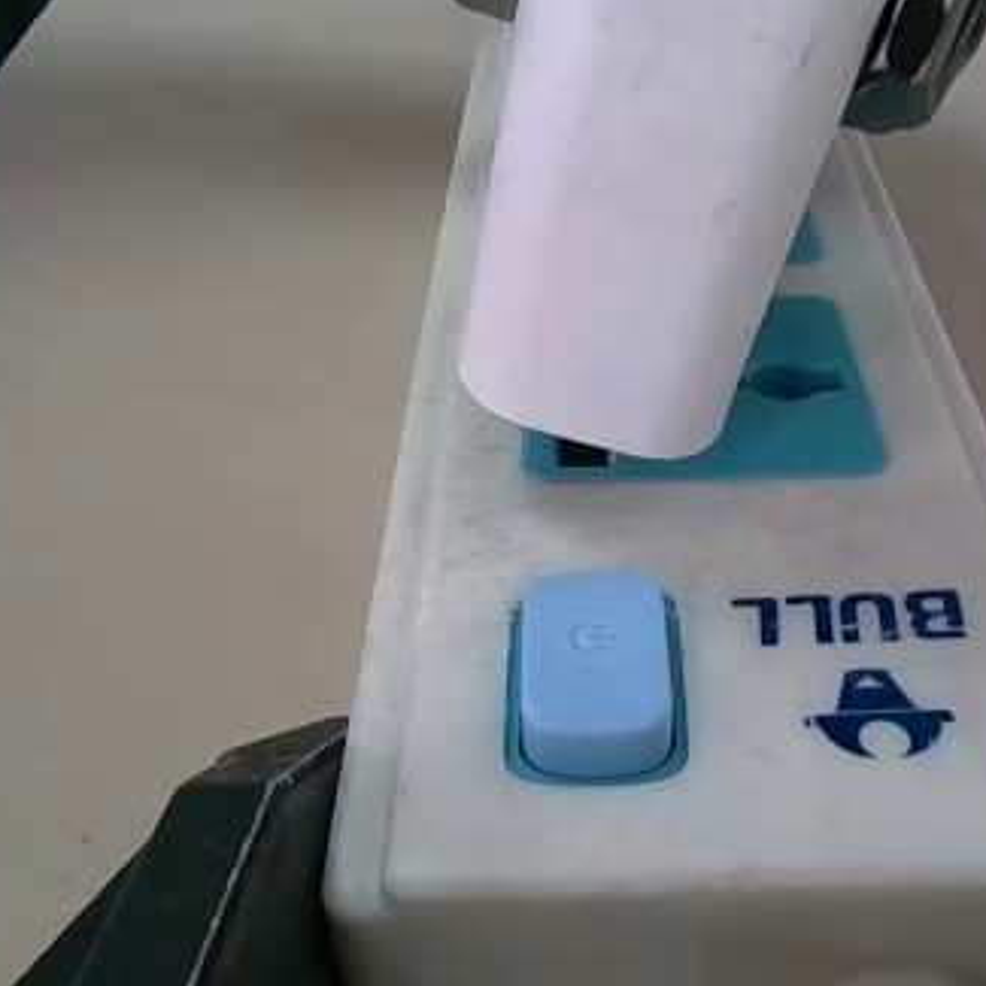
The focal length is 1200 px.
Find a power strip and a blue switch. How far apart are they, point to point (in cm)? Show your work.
Power strip: pixel (878, 823), depth ≈ 7.9 cm
Blue switch: pixel (596, 647), depth ≈ 8.6 cm
Gap in the image plane ≈ 2.2 cm
Depth gap = 8.6 − 7.9 = 0.7 cm
Total distance = √(gap in the image plane² + depth gap²) = √(2.2² + 0.7²) = 2.3 cm
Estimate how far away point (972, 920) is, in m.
0.078
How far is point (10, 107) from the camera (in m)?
0.252
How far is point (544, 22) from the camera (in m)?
0.079
